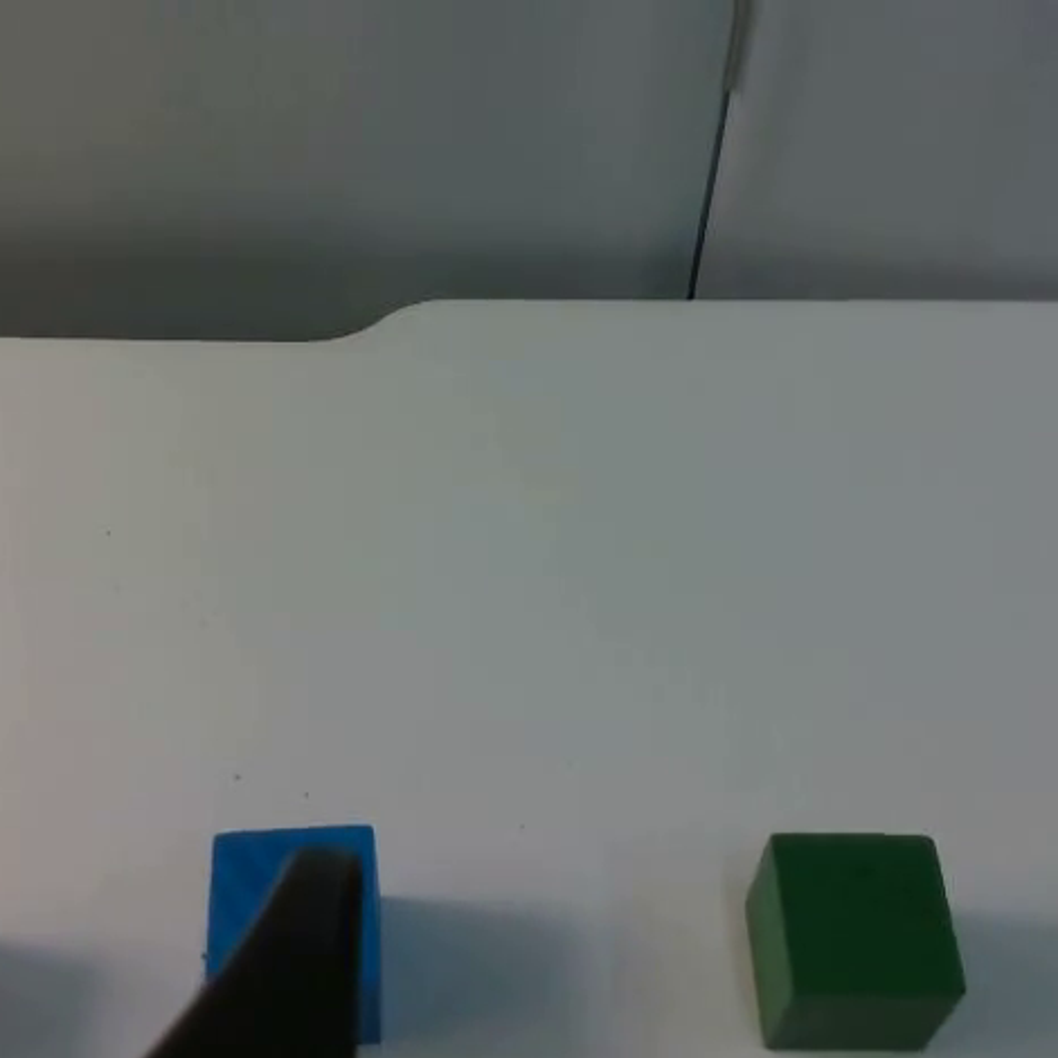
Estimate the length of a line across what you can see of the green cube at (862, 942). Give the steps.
Actual span ≈ 6.5 cm
Opposite edges: (748, 942), (957, 942)
Span in pixels = 957 − 748 = 209 px
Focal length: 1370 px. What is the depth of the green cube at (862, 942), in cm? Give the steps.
Distance from the camera = focal length × actual span / span in pixels = 1370 × 6.5 / 209 = 42.6 cm
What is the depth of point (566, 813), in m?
0.48
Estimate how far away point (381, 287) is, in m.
0.69
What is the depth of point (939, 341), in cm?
63.2
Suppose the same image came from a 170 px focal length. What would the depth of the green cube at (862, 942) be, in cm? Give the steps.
Distance from the camera = focal length × actual span / span in pixels = 170 × 6.5 / 209 = 5.3 cm
